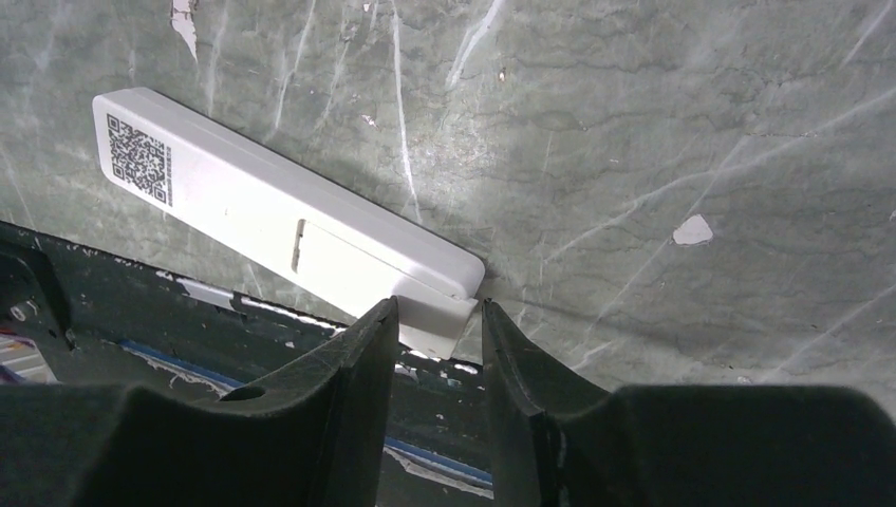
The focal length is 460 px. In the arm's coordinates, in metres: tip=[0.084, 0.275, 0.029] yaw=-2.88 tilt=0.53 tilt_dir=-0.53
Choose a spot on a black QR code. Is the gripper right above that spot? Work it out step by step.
Black QR code: pixel (141, 153)
Spot straight below the gripper: (438, 308)
Offset right in the image ≈ -0.112 m
Offset up in the image ≈ 0.041 m
Image right, in the arm's axes = (cos(yaw), sin(yaw)) = (cos(-2.88), sin(-2.88)) = (-0.966, -0.259)
Image up, in the arm's axes = (-sin(yaw), cos(yaw)) = (0.259, -0.966)
Move = offset right × image right + offset up × image up = -0.112 × (-0.966, -0.259) + 0.041 × (0.259, -0.966) = (0.119, -0.011) m
Target = tip + move = (0.084, 0.275) + (0.119, -0.011) = (0.203, 0.264) m
Length of the move = √(0.119² + (-0.011)²) = 0.120 m
Lined up (within 0.02 m)? 0.120 ≥ 0.02, so no
